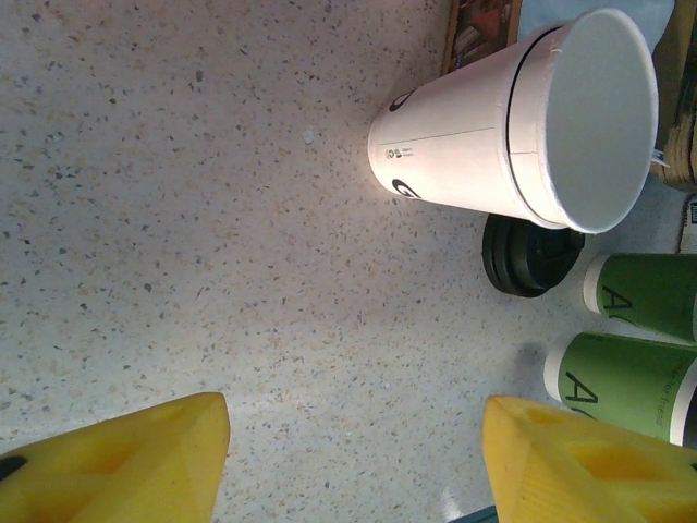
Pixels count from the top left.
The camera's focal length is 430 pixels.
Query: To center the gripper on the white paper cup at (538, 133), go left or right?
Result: My answer: right.
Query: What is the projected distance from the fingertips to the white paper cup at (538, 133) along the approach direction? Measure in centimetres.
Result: Close to 8.9 cm.
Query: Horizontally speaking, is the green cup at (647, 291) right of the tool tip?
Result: yes
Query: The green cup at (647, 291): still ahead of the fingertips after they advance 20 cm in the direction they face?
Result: yes
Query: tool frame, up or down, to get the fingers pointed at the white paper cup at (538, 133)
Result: The gripper should go up.
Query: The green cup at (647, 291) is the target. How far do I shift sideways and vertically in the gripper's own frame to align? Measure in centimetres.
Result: Shift 25.6 cm right and 11.8 cm down.
